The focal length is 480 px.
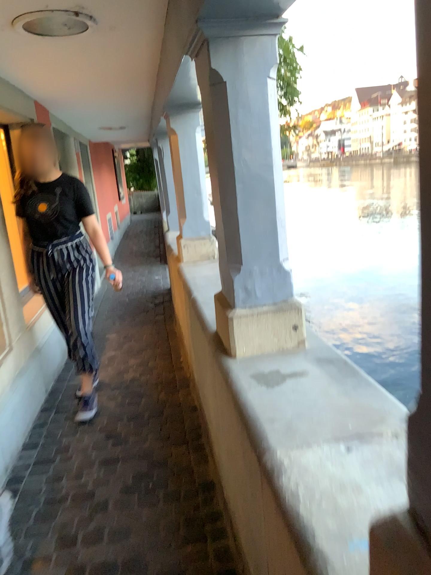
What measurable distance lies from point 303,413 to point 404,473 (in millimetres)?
355

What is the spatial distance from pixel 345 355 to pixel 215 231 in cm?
65

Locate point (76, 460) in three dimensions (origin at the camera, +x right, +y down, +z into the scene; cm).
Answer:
(-70, 90, 241)

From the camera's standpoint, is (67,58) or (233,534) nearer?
(233,534)

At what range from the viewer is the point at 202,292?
8.74 feet

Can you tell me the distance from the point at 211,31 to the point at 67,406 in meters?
2.35

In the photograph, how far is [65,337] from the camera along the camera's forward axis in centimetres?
303

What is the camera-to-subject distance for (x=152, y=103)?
4.36m

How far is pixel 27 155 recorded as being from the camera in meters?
2.75

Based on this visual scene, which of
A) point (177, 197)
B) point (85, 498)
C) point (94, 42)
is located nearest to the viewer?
point (85, 498)

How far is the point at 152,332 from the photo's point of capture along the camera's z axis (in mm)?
4363

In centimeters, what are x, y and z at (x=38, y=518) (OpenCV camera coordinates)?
(-74, 99, 200)

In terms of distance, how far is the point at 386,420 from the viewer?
4.10 ft

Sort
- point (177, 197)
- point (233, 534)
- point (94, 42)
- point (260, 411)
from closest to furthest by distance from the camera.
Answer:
point (260, 411)
point (233, 534)
point (94, 42)
point (177, 197)

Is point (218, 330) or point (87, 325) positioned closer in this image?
point (218, 330)

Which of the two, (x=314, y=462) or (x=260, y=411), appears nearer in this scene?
(x=314, y=462)

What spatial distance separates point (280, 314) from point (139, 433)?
1.35 m

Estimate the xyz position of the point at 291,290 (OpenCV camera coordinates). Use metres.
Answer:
(0.32, 0.03, 1.96)

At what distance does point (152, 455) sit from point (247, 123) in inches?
66.4

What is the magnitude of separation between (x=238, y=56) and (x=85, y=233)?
5.61ft

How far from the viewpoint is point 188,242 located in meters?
3.70

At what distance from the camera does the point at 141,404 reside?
3.01 meters

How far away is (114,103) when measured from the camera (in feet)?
13.9
